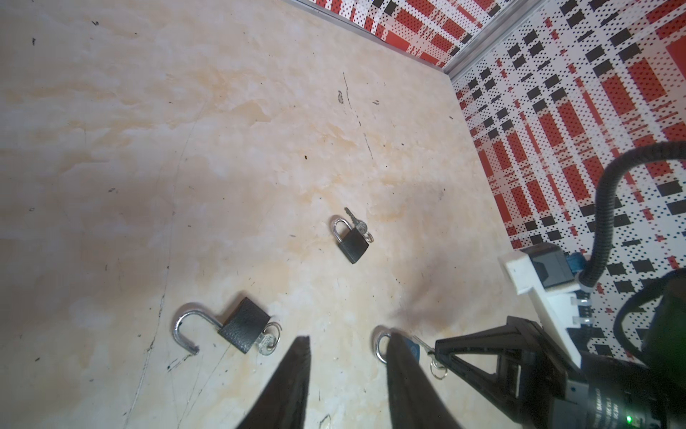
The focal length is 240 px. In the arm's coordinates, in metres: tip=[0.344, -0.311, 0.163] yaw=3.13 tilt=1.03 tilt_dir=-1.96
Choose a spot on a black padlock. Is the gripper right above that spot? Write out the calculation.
Black padlock: at (353, 245)
Spot straight below the gripper: (256, 345)
Offset right in the image ≈ 0.094 m
Offset up in the image ≈ 0.098 m
Image right, in the arm's axes = (cos(yaw), sin(yaw)) = (cos(3.13), sin(3.13)) = (-1.000, 0.012)
Image up, in the arm's axes = (-sin(yaw), cos(yaw)) = (-0.012, -1.000)
Move = offset right × image right + offset up × image up = 0.094 × (-1.000, 0.012) + 0.098 × (-0.012, -1.000) = (-0.095, -0.097) m
Goal = tip + move = (0.344, -0.311) + (-0.095, -0.097) = (0.249, -0.408) m
Distance to move = √((-0.095)² + (-0.097)²) = 0.136 m
Lined up (within 0.02 m)? 0.136 ≥ 0.02, so no
